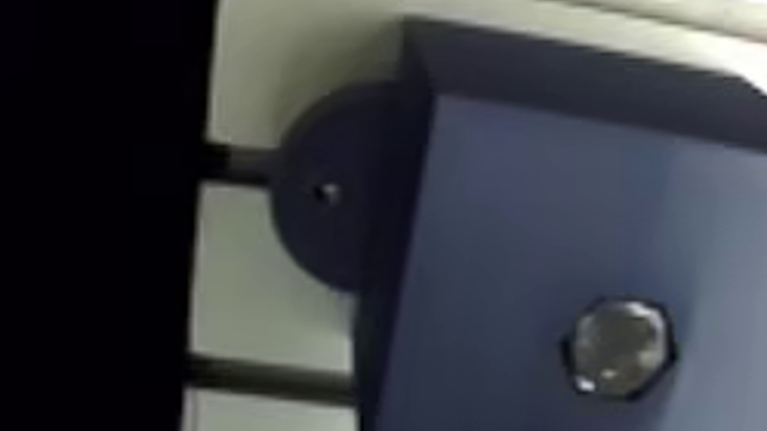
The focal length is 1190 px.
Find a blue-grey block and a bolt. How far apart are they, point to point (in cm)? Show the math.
Blue-grey block: pixel (602, 177), depth ~ 17.9 cm
Bolt: pixel (617, 343), depth ~ 19.3 cm
Difference in the image plane ~ 2.6 cm
Depth difference = 19.3 - 17.9 = 1.4 cm
Straight-line distance = sqrt(difference in the image plane**2 + depth difference**2) = sqrt(2.6**2 + 1.4**2) = 3.0 cm
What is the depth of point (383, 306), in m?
0.204
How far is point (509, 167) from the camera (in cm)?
17.8
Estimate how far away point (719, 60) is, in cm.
24.3
